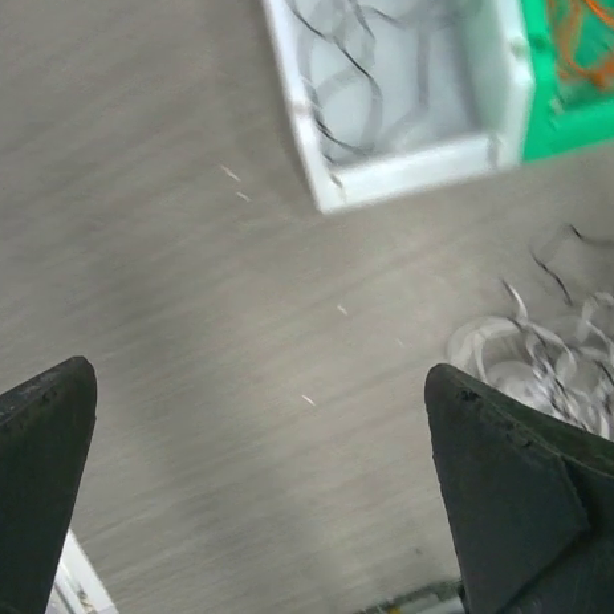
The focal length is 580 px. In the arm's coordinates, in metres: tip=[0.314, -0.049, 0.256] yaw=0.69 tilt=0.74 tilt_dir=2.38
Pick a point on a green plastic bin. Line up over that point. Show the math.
Green plastic bin: pixel (582, 116)
Where the gripper would land: (304, 274)
Gap right in the picture ≈ 0.155 m
Gap up in the picture ≈ 0.094 m
Picture right, in the arm's axes = (cos(yaw), sin(yaw)) = (cos(0.69), sin(0.69)) = (0.771, 0.637)
Picture up, in the arm's axes = (-sin(yaw), cos(yaw)) = (-0.637, 0.771)
Move = gap right · picture right + gap up · picture up = 0.155 · (0.771, 0.637) + 0.094 · (-0.637, 0.771) = (0.060, 0.171) m
Goal = tip + move = (0.314, -0.049) + (0.060, 0.171) = (0.374, 0.122) m
Length of the move = √(0.060² + 0.171²) = 0.181 m
Lined up before moving (within 0.02 m)? 0.181 ≥ 0.02, so no
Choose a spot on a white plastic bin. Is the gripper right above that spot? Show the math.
White plastic bin: pixel (426, 117)
Where the gripper would land: (304, 274)
Gap right in the picture ≈ 0.077 m
Gap up in the picture ≈ 0.101 m
Picture right, in the arm's axes = (cos(yaw), sin(yaw)) = (cos(0.69), sin(0.69)) = (0.771, 0.637)
Picture up, in the arm's axes = (-sin(yaw), cos(yaw)) = (-0.637, 0.771)
Move = gap right · picture right + gap up · picture up = 0.077 · (0.771, 0.637) + 0.101 · (-0.637, 0.771) = (-0.005, 0.127) m
Goal = tip + move = (0.314, -0.049) + (-0.005, 0.127) = (0.309, 0.078) m
Length of the move = √((-0.005)² + 0.127²) = 0.127 m
Lined up (within 0.02 m)? 0.127 ≥ 0.02, so no
